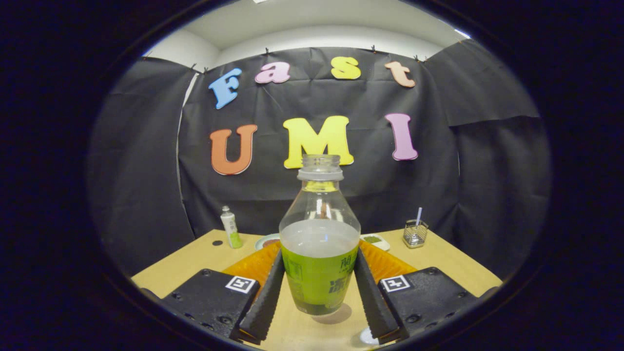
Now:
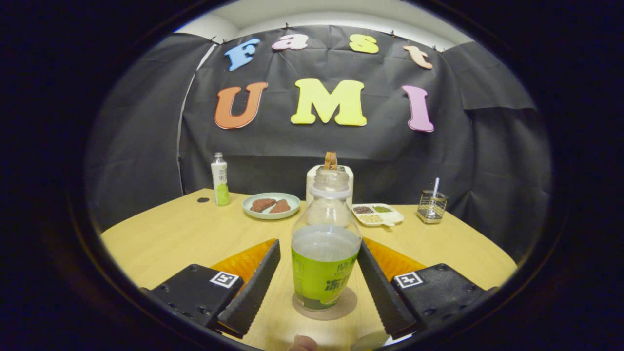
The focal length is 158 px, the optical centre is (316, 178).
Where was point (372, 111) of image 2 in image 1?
[358, 148]
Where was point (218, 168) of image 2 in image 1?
[227, 220]
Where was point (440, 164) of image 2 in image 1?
[426, 186]
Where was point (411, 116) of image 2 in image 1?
[395, 147]
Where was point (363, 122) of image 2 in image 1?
[351, 160]
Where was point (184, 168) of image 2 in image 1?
[190, 211]
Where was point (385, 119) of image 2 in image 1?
[371, 154]
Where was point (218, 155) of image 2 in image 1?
[225, 208]
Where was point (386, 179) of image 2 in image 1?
[376, 209]
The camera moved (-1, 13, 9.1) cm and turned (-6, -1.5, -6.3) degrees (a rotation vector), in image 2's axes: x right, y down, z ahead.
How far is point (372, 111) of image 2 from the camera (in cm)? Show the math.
In image 1: (358, 148)
Lens distortion: too large to triangulate
Estimated depth ≈ 63.0 cm
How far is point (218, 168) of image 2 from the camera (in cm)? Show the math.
In image 1: (227, 220)
Lens distortion: too large to triangulate
Estimated depth ≈ 46.3 cm
